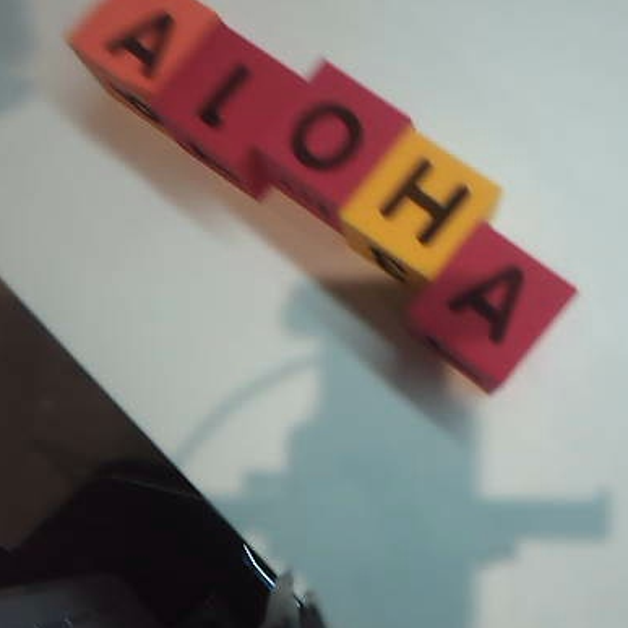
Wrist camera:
The pink-red block located at column 335, row 132: how wide? Measure in centimetres. Round it. Answer: approx. 5 centimeters
In this picture, how far from the camera is the orange block located at column 143, row 28? Measure in centimetres. Round it. Answer: approx. 33 centimeters
Report the depth value at the pink-red block located at column 335, row 132. Measure in centimetres. Round it. Answer: approx. 32 centimeters
